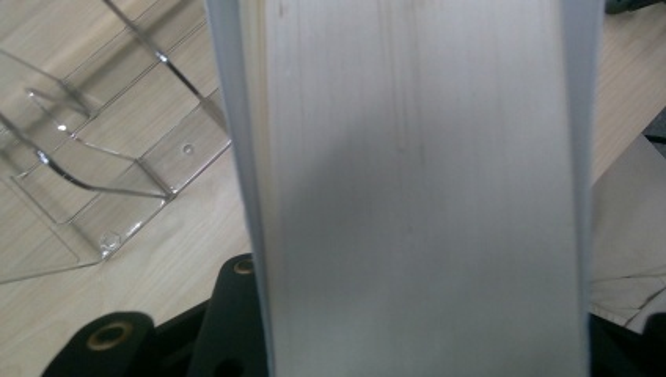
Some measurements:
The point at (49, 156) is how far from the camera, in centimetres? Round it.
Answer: 29 centimetres
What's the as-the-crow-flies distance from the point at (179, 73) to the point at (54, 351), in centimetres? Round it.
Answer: 26 centimetres
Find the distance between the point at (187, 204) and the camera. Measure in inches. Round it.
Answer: 12 inches
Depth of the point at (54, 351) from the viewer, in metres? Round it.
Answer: 0.29 metres
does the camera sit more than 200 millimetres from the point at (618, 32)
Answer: yes
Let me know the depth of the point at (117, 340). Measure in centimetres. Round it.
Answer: 6 centimetres
